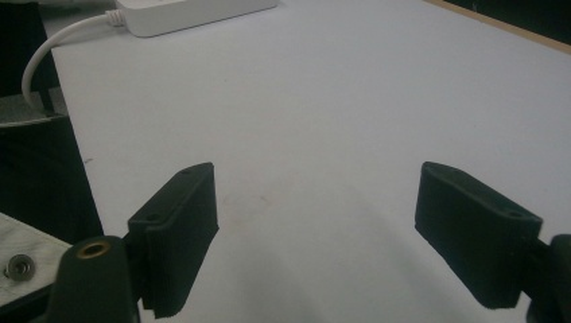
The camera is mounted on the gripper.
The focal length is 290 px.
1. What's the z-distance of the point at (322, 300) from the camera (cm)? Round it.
The depth is 14 centimetres.
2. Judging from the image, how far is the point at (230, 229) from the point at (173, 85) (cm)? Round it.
Best guess: 16 centimetres.
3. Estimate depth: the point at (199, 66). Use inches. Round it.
Approximately 11 inches.
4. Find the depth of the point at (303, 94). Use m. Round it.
I'd say 0.26 metres.
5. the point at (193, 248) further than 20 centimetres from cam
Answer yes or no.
No.
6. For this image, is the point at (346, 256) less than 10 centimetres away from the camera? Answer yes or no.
No.
